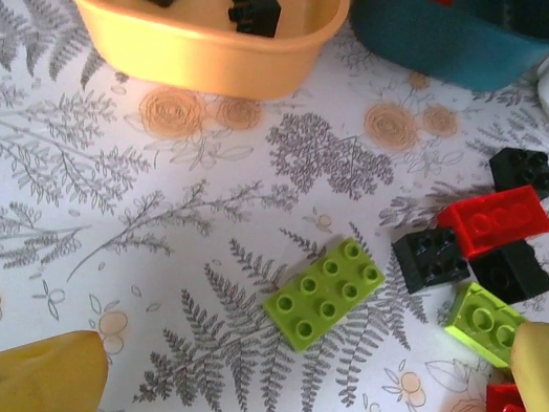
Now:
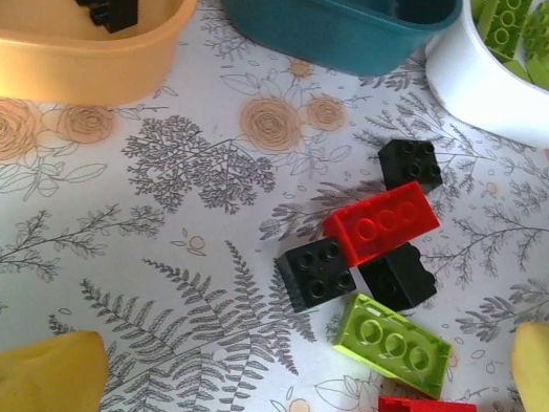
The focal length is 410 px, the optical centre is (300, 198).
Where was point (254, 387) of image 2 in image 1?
[370, 353]
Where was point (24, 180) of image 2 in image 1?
[191, 154]
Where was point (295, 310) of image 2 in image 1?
[410, 291]
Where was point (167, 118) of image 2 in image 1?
[303, 115]
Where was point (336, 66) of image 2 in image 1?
[452, 80]
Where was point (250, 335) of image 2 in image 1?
[368, 307]
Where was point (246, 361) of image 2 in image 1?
[364, 329]
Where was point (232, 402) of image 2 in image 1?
[350, 363]
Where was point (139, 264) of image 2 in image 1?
[276, 232]
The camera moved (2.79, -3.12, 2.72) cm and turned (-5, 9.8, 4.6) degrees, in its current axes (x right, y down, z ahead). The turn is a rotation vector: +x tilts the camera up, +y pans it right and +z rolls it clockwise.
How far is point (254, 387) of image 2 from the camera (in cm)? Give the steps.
In image 1: (370, 353)
Lens distortion: small
Without the rotation = (370, 353) rotated by (5, -9.8, -4.6) degrees = (309, 308)
Parallax in y = 308 - 387 = -79 px
Pixels from centre = 308 - 198 = 110 px
Depth = (focal length × move down - pixels from centre × move ahead) / parallax = (410 × (-3.12) - 110 × 2.72) / (-79) = (-1279.2 - 299.2) / (-79) = -1578.4 / (-79) = 20.0 cm
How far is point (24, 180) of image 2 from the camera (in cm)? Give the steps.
In image 1: (191, 154)
Lens distortion: small
Without the rotation = (191, 154) rotated by (5, -9.8, -4.6) degrees = (105, 126)
Parallax in x = 105 - 24 = 81 px
Pixels from centre = 105 - 300 = -195 px
Depth = (focal length × move right - pixels from centre × move ahead) / parallax = (410 × 2.79 - (-195) × 2.72) / 81 = (1143.9 - (-530.4)) / 81 = 1674.3 / 81 = 20.7 cm
